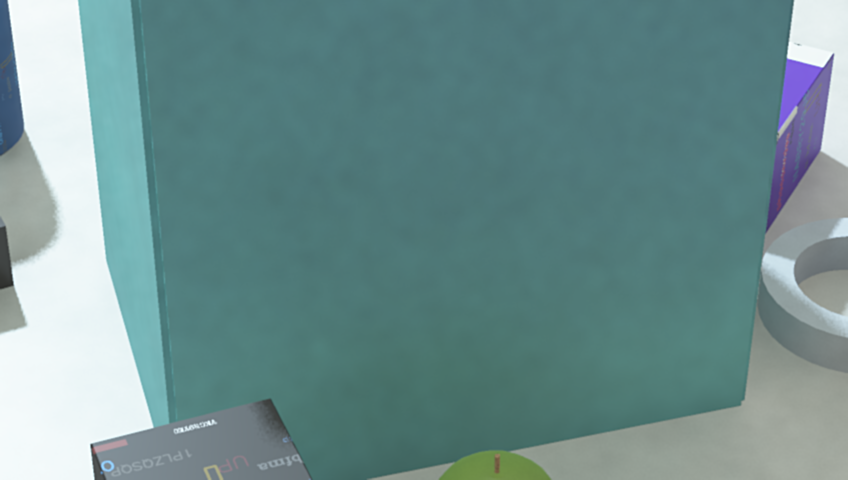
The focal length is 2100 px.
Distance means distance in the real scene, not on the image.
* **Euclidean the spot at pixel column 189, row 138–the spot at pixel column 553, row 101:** 16.8 cm
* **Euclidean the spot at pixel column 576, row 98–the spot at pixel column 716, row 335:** 17.9 cm
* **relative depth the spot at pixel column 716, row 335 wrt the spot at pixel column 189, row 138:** 16.0 cm
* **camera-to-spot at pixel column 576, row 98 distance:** 95.8 cm
